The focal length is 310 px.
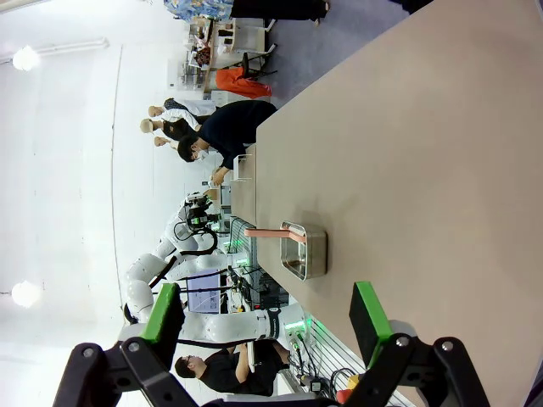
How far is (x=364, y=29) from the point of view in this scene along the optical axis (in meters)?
1.852

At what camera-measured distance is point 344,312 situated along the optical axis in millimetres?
618

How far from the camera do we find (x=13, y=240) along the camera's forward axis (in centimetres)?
344.4

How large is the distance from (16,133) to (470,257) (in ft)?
17.267

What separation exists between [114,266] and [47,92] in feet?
9.333

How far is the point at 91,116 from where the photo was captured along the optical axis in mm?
3757

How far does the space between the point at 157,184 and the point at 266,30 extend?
277.3cm

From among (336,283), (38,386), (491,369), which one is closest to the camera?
(491,369)

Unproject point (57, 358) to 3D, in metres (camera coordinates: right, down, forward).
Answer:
(-3.389, 2.354, 3.566)

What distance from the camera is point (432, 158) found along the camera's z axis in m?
0.381

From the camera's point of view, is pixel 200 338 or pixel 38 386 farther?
pixel 38 386

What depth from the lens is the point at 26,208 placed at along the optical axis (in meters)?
3.517

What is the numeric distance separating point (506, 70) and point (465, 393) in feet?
1.126

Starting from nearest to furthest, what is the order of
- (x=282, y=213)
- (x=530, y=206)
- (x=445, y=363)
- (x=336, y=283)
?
(x=445, y=363)
(x=530, y=206)
(x=336, y=283)
(x=282, y=213)

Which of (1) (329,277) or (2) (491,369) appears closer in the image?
(2) (491,369)

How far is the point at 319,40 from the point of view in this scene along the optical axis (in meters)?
2.547

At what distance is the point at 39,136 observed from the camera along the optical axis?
352.2 cm

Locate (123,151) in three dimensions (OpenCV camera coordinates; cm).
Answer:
(-211.0, -81.1, 394.3)

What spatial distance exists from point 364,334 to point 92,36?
204.58 inches

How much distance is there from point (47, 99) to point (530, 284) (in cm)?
518.4

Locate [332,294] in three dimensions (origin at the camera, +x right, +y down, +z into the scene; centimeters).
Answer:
(13.4, 19.5, 66.8)

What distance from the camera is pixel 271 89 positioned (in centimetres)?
396.9

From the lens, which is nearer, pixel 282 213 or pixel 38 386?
pixel 282 213
